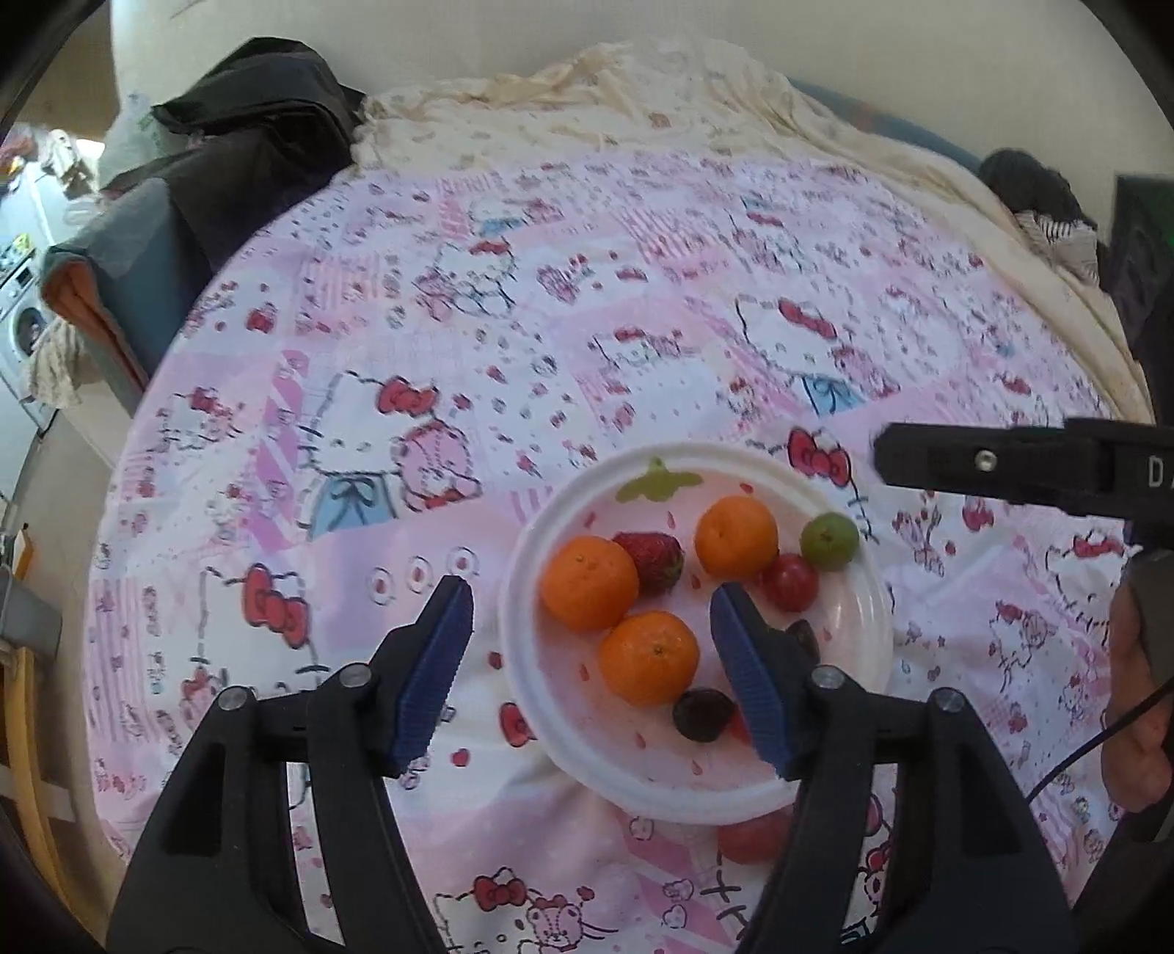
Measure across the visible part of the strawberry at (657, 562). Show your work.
True size ≈ 3.1 cm
Endpoints: (641, 532), (671, 588)
Size in pixels = √((671 − 641)² + (588 − 532)²) = 64 px
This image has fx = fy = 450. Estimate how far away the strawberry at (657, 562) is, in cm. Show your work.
Distance = focal length × true size ÷ size in pixels = 450 × 3.1 ÷ 64 = 21.8 cm
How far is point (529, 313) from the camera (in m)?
0.340
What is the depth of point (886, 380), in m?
0.302
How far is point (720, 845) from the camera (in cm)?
14.0
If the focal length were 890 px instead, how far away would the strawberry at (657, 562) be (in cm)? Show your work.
Distance = focal length × true size ÷ size in pixels = 890 × 3.1 ÷ 64 = 43.1 cm
